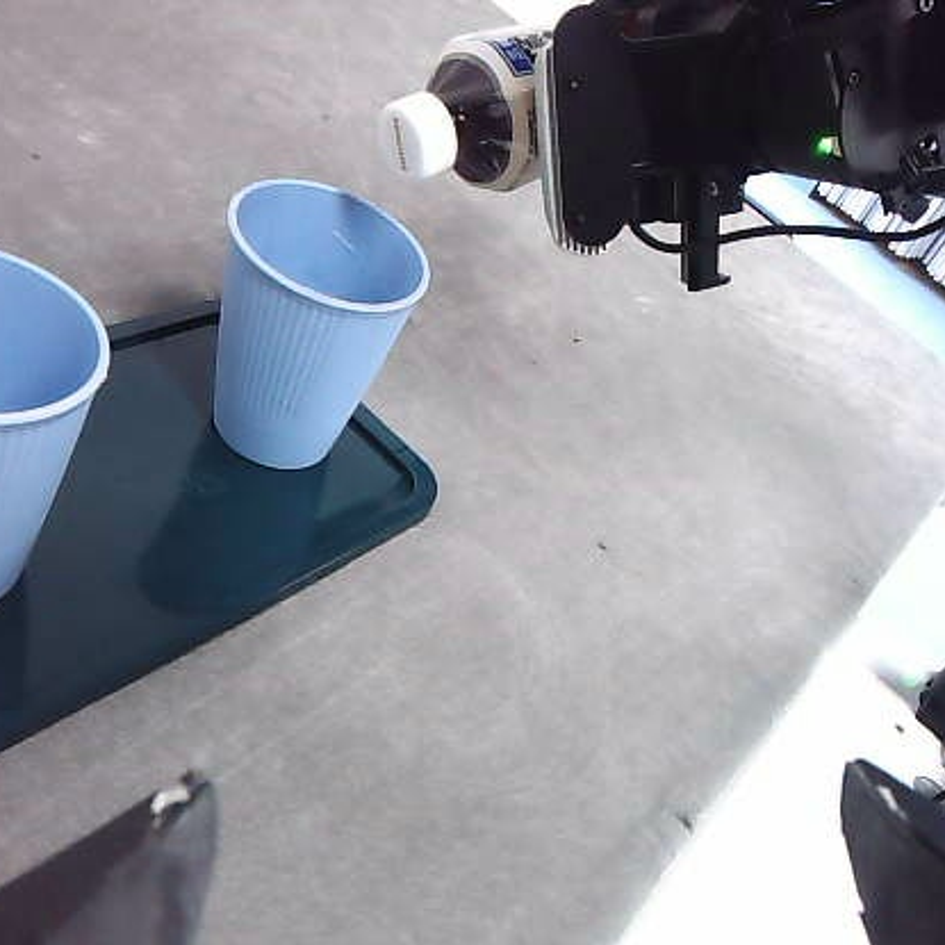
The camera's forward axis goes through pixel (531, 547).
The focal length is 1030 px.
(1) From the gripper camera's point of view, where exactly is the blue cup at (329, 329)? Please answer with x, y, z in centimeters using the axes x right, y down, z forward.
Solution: -8.0, -8.7, 41.0
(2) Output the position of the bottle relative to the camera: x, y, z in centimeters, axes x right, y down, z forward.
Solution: -2.0, -14.6, 35.8
